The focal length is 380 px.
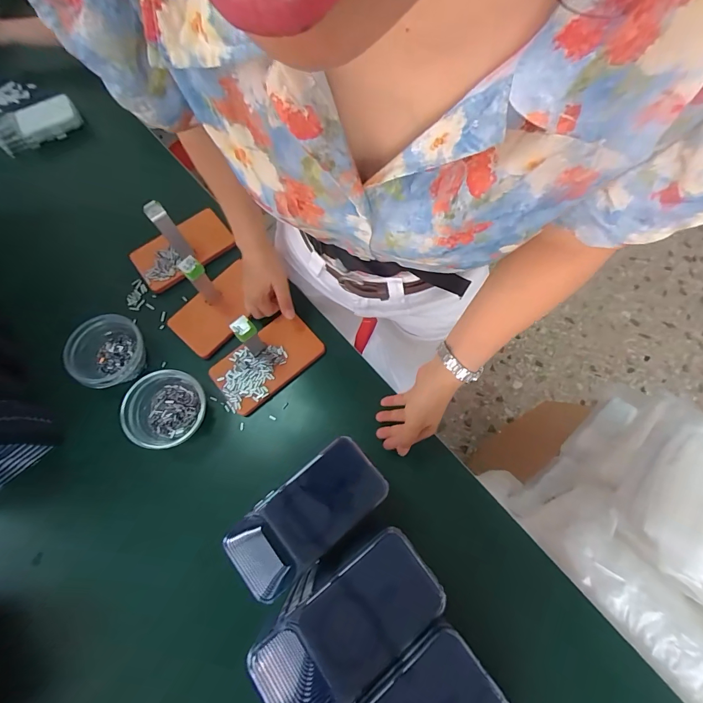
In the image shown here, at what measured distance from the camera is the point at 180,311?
62.3 cm

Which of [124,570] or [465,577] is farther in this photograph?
[124,570]

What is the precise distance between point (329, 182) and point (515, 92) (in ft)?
0.379

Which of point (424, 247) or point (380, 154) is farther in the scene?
point (424, 247)

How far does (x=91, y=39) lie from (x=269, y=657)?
0.439 metres

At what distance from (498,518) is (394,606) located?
0.251 m

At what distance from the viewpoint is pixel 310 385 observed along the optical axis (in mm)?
621

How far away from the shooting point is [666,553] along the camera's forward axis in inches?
20.31

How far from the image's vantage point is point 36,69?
2.366ft

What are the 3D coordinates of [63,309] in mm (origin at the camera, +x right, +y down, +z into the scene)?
(-679, -99, 885)

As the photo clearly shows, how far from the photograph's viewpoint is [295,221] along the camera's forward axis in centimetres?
28.6

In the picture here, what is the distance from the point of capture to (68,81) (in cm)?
75.1

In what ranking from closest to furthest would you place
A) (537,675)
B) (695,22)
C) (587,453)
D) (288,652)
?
(695,22)
(288,652)
(537,675)
(587,453)

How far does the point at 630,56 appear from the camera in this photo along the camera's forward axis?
147 millimetres

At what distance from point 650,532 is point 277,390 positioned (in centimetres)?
58.1

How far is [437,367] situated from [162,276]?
1.625ft

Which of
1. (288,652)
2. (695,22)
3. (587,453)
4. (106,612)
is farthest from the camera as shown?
(587,453)

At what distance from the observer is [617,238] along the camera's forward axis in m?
0.246

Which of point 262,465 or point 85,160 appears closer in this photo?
point 262,465

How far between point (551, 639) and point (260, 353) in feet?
1.776

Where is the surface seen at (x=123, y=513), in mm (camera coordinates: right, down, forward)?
(-371, 264, 610)

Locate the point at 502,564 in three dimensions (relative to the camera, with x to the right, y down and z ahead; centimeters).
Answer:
(19.3, 27.4, 48.1)

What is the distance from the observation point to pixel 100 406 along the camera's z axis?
0.630 meters
